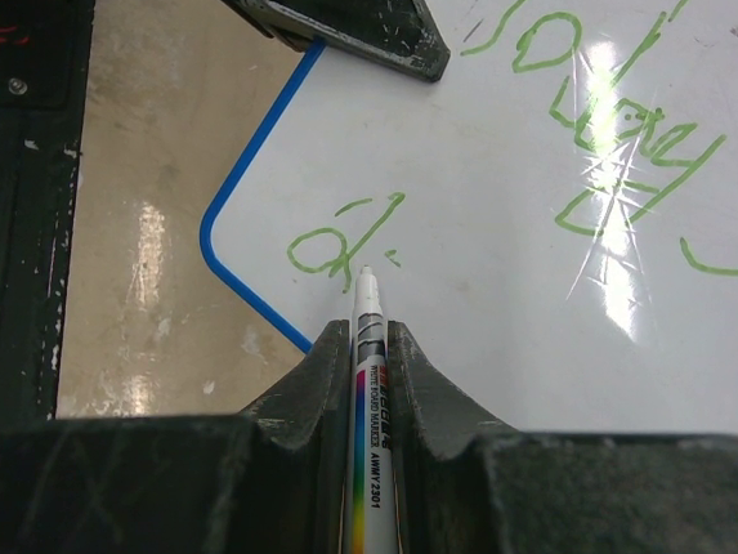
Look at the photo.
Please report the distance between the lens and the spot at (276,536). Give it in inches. Approximately 1.4 inches
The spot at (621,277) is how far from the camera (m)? Approximately 0.175 metres
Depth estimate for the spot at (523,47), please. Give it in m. Approximately 0.183 metres
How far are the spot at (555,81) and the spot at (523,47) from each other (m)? Approximately 0.018 metres
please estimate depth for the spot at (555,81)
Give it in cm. Approximately 18.0 centimetres
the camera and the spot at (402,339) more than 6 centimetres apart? Yes
